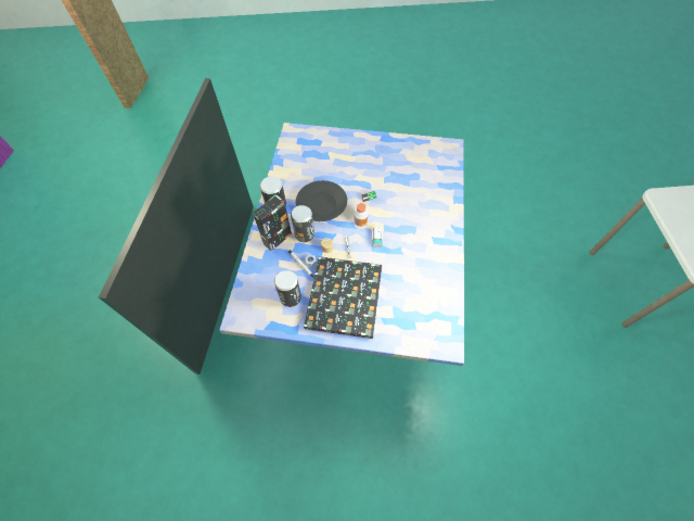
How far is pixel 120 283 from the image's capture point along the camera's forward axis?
1.13 meters

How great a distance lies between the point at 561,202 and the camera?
7.186ft

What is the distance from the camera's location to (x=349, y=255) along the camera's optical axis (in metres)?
1.32

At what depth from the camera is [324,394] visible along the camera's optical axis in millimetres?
1700

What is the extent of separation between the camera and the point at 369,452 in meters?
1.59

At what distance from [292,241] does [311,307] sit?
0.26 m

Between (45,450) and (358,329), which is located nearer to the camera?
(358,329)

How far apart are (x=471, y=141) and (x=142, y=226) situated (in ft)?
6.27

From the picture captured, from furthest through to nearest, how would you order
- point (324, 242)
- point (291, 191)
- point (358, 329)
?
point (291, 191) → point (324, 242) → point (358, 329)

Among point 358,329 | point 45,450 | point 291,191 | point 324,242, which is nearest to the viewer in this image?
point 358,329

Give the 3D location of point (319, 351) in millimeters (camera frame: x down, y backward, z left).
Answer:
(398, -1793, 122)

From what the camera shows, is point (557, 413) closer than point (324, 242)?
No

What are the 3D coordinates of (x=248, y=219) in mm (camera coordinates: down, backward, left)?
(-214, -2143, 516)

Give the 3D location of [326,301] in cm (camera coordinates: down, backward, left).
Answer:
(12.2, -122.4, 6.0)

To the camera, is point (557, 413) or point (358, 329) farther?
point (557, 413)

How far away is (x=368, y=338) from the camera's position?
1185 millimetres

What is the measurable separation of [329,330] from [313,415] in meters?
0.65

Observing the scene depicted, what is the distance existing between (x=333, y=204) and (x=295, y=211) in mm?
200

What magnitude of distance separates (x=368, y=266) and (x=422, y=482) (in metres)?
0.88

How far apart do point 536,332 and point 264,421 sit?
4.072 feet

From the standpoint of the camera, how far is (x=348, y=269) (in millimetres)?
1277

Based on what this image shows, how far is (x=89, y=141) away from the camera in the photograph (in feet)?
8.03

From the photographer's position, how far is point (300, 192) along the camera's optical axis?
1434mm
